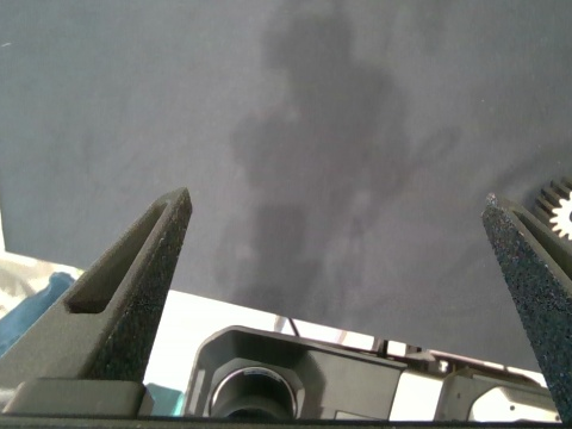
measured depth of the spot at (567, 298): 80 millimeters
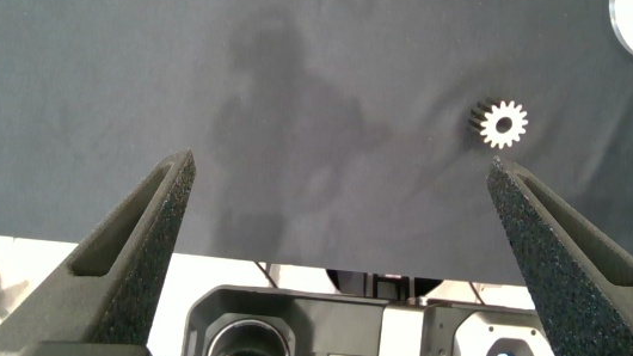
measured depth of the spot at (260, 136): 351 millimeters
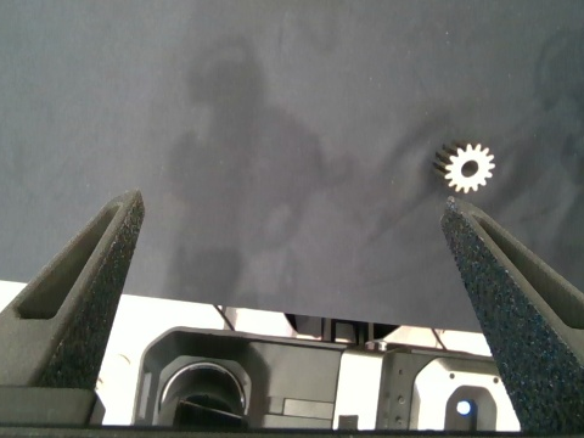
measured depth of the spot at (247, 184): 351 millimeters
